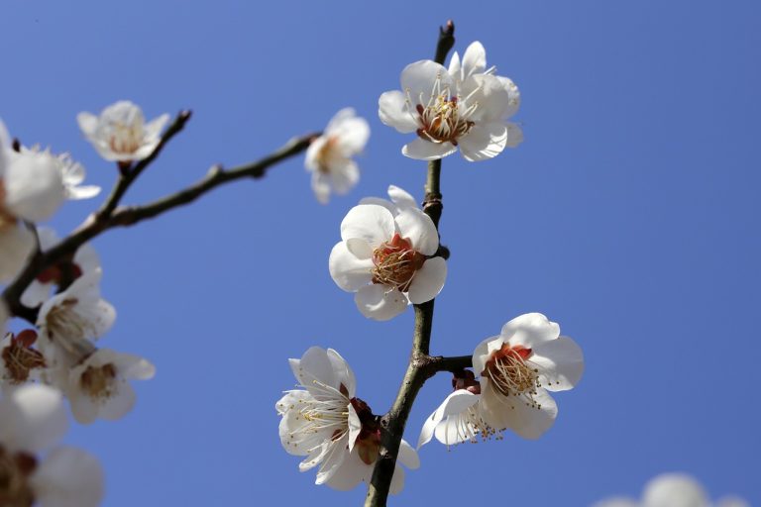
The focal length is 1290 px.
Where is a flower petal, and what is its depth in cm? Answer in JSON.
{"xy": [529, 330], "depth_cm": 27.6}
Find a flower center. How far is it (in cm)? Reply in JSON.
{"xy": [513, 372], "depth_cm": 27.3}
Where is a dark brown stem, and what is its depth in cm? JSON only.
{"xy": [420, 338], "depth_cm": 26.9}
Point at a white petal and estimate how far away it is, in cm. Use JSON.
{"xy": [518, 413], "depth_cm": 27.3}
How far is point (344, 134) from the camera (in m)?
0.202
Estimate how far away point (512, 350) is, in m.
0.276
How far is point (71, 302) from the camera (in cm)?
22.5
